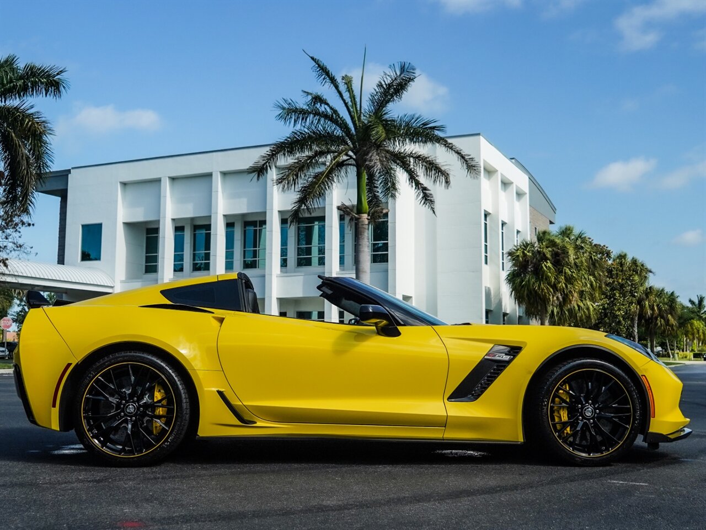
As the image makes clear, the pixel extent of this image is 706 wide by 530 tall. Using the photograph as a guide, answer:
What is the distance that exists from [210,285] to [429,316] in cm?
153

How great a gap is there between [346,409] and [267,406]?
1.68ft

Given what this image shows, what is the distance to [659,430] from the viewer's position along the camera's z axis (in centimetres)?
464

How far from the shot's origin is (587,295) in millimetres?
40656

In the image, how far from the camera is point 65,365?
4.76 meters

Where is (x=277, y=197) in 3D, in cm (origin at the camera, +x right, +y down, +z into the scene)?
(-417, -372, 4016)

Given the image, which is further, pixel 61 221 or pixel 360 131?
pixel 61 221

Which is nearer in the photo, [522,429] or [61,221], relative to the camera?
[522,429]

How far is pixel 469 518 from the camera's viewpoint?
3.34 metres

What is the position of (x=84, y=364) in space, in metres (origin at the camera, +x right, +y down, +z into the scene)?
(-1.76, 0.65, 4.79)

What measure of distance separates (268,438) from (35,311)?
1807mm

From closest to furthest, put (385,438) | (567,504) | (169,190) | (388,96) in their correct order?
(567,504), (385,438), (388,96), (169,190)

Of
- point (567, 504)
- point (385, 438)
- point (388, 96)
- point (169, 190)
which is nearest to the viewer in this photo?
point (567, 504)

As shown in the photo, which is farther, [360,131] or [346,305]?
[360,131]

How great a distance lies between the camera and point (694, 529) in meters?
3.18

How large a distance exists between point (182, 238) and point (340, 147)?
75.2ft

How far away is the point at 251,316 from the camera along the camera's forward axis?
4875 millimetres

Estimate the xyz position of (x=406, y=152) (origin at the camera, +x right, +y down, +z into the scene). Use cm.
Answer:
(175, -369, 2403)

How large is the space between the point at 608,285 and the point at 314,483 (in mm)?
46919

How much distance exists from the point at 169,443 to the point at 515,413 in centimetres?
219

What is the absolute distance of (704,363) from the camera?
69000 mm

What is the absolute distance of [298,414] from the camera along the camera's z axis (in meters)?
4.63

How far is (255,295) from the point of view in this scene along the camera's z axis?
17.1 ft
